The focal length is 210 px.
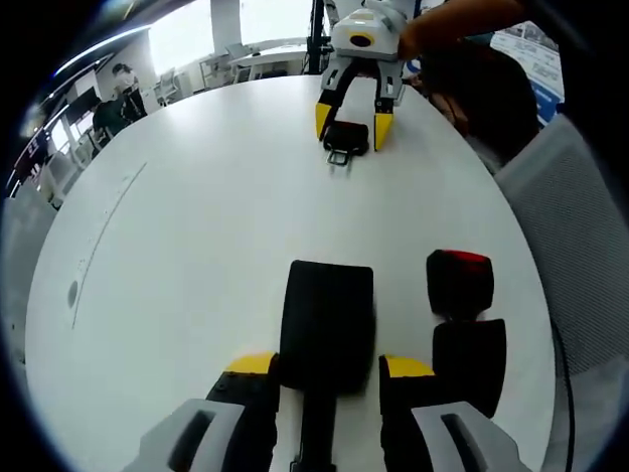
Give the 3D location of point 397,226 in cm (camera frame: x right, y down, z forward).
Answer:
(7.1, -0.8, 17.4)

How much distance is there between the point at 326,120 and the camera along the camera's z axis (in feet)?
0.76

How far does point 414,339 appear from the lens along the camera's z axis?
0.12 meters

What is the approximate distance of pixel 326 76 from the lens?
213 millimetres

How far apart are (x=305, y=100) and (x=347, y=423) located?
46.0 cm

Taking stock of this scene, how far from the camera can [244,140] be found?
265mm

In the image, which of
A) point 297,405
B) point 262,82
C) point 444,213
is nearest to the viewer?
point 297,405

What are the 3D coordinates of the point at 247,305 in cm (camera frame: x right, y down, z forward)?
(-4.8, 4.8, 13.8)

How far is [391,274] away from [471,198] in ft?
0.50

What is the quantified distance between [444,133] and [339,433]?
1.383 ft

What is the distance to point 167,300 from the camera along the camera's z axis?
0.457 ft

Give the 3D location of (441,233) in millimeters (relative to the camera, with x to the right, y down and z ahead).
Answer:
(114, -4, 169)

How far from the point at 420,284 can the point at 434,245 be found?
0.04 meters

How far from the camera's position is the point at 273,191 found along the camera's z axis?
7.88 inches

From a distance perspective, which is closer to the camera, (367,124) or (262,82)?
(367,124)

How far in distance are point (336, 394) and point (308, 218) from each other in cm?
13.4

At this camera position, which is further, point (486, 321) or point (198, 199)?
point (198, 199)

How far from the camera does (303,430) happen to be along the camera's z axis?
0.08 m

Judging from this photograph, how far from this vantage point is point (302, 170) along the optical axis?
21.7 cm

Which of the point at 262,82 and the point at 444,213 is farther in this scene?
the point at 262,82

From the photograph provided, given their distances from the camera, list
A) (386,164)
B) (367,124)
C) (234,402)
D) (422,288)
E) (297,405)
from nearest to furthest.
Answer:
(234,402)
(297,405)
(422,288)
(386,164)
(367,124)

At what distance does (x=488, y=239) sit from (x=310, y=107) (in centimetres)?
33.6

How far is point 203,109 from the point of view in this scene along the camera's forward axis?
0.39m
